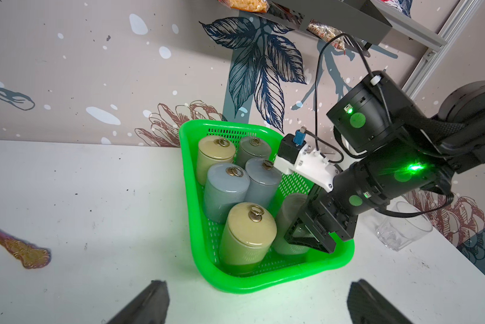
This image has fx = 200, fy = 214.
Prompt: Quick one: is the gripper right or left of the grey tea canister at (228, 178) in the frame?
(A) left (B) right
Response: B

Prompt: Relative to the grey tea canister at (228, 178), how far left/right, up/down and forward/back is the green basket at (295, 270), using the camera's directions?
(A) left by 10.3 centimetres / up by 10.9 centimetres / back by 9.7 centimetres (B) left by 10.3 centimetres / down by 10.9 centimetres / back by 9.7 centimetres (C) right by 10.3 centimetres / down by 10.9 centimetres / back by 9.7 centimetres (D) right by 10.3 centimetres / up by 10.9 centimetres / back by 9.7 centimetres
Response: C

